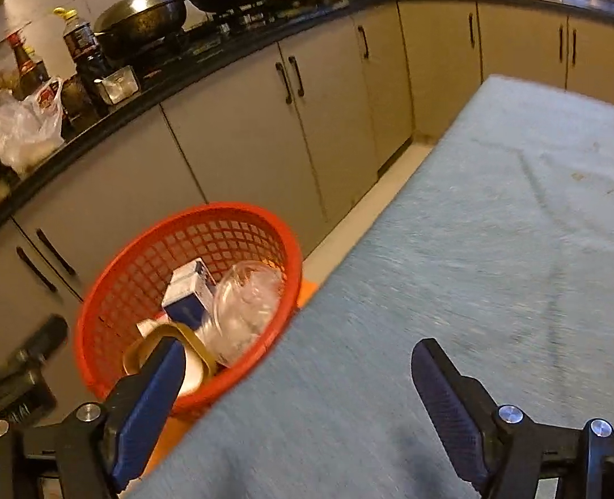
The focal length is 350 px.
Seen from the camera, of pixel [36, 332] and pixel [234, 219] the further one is pixel [234, 219].
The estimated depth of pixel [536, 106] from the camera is 13.6 inches.
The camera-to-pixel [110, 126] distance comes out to 22.8 inches.
